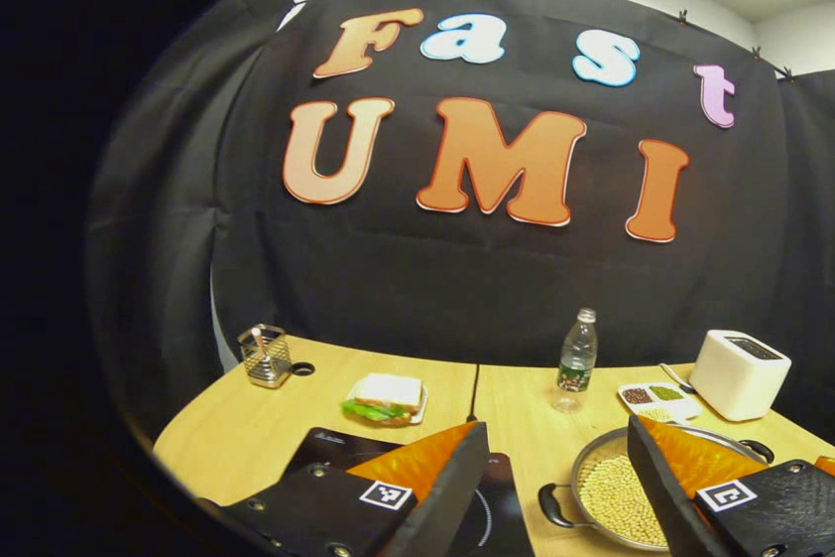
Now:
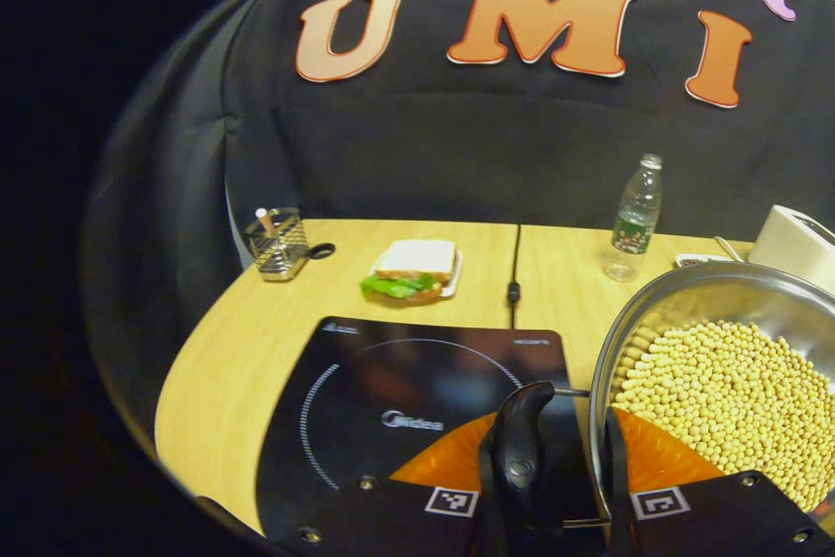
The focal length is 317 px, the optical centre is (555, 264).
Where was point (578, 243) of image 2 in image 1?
[529, 381]
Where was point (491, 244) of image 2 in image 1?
[453, 380]
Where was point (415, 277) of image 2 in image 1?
[388, 406]
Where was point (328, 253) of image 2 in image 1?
[309, 371]
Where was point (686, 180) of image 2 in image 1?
[625, 316]
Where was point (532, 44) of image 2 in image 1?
[489, 193]
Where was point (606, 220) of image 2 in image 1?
[553, 360]
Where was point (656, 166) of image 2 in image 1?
[590, 319]
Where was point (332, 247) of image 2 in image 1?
[312, 367]
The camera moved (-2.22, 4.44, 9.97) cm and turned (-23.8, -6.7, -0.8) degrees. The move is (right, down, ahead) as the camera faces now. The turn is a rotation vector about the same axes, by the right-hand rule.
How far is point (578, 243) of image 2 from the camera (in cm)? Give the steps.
Match in image 1: (529, 381)
Lens distortion: too large to triangulate
Estimated depth ≈ 65.0 cm
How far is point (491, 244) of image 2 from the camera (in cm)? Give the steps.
Match in image 1: (453, 380)
Lens distortion: too large to triangulate
Estimated depth ≈ 59.4 cm
